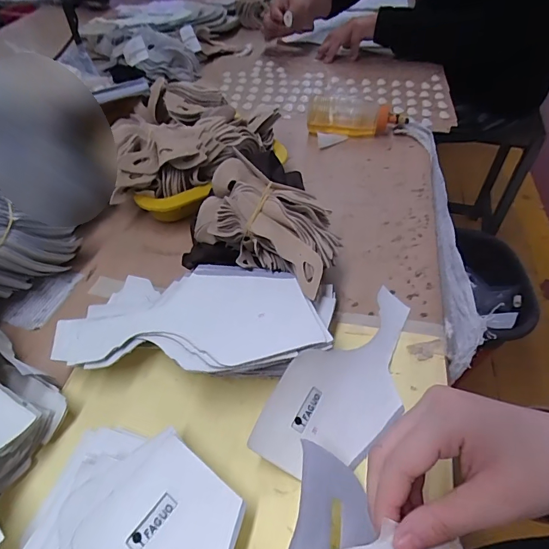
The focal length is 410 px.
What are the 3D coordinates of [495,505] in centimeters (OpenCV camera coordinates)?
(10.8, 11.2, 20.0)

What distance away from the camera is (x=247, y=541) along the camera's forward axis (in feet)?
0.90

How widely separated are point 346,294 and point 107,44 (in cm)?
80.4

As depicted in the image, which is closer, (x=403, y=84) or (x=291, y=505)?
(x=291, y=505)

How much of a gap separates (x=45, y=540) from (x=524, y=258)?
1622 millimetres

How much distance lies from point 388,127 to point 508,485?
1.647 feet

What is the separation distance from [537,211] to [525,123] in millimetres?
690

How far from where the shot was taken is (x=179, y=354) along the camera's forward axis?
0.32 metres

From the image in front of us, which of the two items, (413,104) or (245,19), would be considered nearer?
(413,104)

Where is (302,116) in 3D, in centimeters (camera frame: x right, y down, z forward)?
(4.8, -27.6, 71.9)

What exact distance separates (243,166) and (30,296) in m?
0.25

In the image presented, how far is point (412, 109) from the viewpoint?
72.0 cm

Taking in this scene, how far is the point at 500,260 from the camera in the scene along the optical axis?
3.176ft

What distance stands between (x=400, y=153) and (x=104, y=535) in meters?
0.53

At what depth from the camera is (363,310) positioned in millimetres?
395

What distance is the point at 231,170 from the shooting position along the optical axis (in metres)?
0.40

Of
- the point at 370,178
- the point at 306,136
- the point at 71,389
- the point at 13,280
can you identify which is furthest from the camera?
the point at 306,136

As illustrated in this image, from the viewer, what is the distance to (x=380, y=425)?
1.047ft

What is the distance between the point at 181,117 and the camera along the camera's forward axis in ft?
1.59

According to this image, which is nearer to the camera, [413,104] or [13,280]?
[13,280]

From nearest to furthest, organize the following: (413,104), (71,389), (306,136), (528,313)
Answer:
(71,389)
(306,136)
(413,104)
(528,313)

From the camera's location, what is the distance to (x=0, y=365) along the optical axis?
33.2 centimetres

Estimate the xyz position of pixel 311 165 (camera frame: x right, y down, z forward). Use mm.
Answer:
(50, -150, 563)
